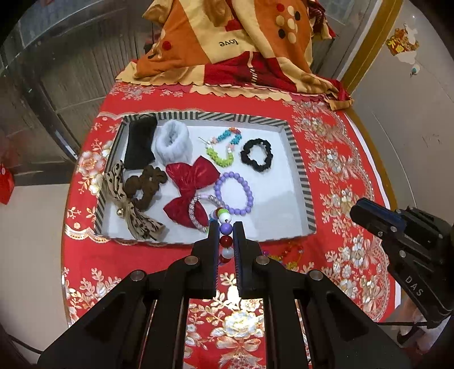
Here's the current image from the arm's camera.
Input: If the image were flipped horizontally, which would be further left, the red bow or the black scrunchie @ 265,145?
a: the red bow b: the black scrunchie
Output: b: the black scrunchie
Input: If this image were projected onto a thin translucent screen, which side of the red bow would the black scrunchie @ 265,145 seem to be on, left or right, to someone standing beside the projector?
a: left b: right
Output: b: right
